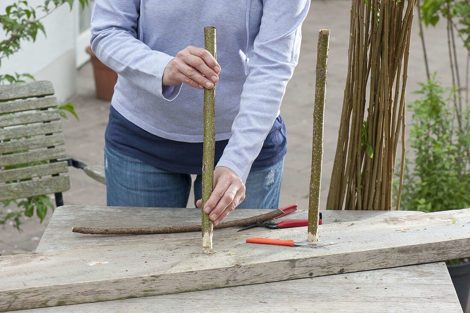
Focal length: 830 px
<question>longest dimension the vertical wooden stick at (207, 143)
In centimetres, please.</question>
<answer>43 centimetres</answer>
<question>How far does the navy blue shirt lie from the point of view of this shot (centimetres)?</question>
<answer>184 centimetres</answer>
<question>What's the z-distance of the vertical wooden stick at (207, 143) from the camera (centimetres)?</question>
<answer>162 centimetres</answer>
